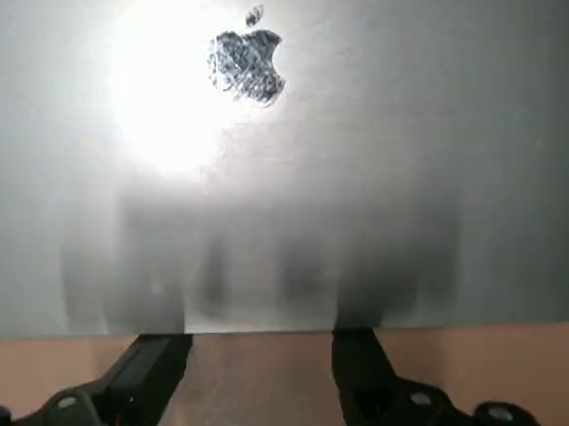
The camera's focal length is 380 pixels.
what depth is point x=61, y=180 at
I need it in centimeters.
Measured from the camera, point x=61, y=180 is 12.8 centimeters away.
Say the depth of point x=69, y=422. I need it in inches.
Point x=69, y=422 is at a depth of 3.1 inches.
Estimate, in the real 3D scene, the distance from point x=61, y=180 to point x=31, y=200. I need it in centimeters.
The real-world distance between point x=61, y=180 and point x=31, y=200 is approximately 1.4 centimeters.
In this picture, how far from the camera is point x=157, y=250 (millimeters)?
From the viewpoint of this photo, point x=157, y=250 is 132 millimeters away.
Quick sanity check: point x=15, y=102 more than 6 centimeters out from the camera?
Yes.
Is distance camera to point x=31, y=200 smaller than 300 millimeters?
Yes.
